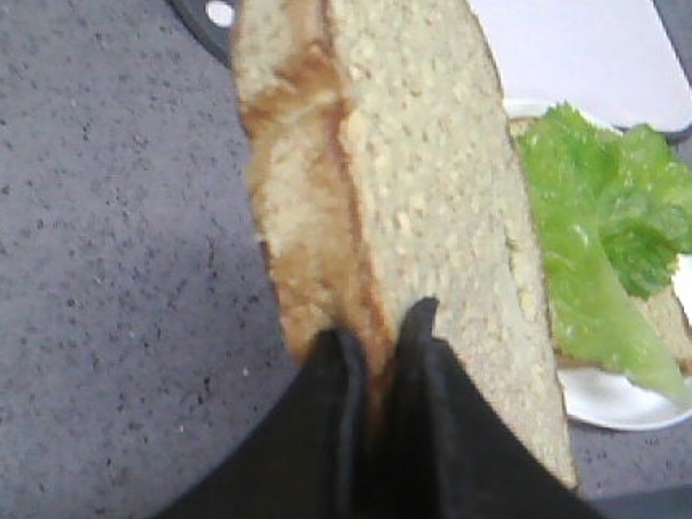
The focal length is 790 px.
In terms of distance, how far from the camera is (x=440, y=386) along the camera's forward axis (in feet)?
0.33

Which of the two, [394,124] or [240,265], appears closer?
[394,124]

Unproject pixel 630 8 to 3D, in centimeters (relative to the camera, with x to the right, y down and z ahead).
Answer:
(20.2, -17.8, 54.4)

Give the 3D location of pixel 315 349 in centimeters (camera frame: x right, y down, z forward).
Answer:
(-0.4, 1.3, 11.5)

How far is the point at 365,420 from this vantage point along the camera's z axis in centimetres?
11.1

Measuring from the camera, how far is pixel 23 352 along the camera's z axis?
11.94 inches

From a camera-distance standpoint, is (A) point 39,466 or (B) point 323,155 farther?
(A) point 39,466

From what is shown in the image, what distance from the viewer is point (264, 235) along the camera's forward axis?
0.404 feet

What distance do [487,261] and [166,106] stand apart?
0.859ft

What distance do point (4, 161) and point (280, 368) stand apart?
143 mm

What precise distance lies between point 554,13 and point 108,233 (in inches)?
13.06

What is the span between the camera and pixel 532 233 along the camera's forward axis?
0.569 ft

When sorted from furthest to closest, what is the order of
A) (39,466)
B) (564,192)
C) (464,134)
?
(564,192) > (39,466) > (464,134)

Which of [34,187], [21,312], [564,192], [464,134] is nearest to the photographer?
[464,134]

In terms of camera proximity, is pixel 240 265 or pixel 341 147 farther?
pixel 240 265

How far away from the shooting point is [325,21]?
11.8cm

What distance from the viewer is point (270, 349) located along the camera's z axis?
338 millimetres

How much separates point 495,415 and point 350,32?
62mm

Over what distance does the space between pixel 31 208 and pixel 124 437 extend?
10.2cm

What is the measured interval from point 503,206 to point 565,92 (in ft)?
1.13

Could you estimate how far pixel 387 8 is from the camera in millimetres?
132

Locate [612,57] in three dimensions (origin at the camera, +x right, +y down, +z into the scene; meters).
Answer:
(0.177, -0.134, 0.510)

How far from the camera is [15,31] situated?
1.201 ft
